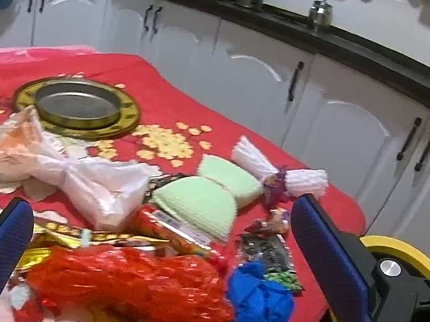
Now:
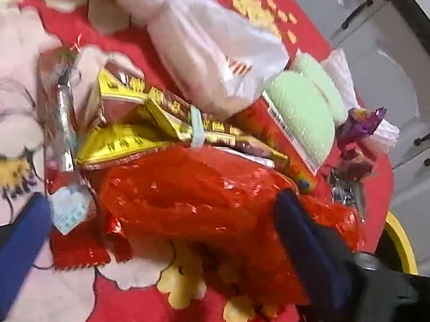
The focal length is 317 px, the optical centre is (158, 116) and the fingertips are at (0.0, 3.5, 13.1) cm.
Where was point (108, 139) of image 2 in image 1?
[31, 255]
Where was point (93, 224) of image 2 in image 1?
[34, 302]
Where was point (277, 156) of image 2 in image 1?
[156, 242]
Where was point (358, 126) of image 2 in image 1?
[274, 189]
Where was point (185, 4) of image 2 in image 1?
[75, 167]
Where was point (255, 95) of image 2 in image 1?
[126, 209]
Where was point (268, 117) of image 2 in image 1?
[151, 219]
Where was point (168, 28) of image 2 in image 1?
[70, 186]
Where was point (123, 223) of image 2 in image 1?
[46, 299]
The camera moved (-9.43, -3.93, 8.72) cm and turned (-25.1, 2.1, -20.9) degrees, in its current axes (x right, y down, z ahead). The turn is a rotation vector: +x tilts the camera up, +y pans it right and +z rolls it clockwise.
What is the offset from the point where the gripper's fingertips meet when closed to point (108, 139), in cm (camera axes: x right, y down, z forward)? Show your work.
Same point in image 1: (31, 255)
Lens distortion: too large to triangulate
Depth by eye ≈ 12.6 cm
Right of the camera = (x - centre x) × depth / focal length = (108 - 158) × 12.6 / 317 = -2.0 cm
Down from the camera = (y - centre y) × depth / focal length = (139 - 116) × 12.6 / 317 = 0.9 cm
Offset = (right, down, depth) - fingertips = (-2.0, 0.9, 12.6) - (0.0, 3.5, 13.1) = (-2.0, -2.6, -0.5) cm
Would closing now pinch that exact spot? no
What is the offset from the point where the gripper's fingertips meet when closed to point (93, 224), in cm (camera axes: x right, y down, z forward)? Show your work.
Same point in image 1: (34, 302)
Lens distortion: too large to triangulate
Depth by eye ≈ 12.4 cm
Right of the camera ≈ -2.7 cm
Down from the camera ≈ 4.5 cm
Offset = (right, down, depth) - fingertips = (-2.7, 4.5, 12.4) - (0.0, 3.5, 13.1) = (-2.7, 1.0, -0.7) cm
Would closing now pinch that exact spot? maybe
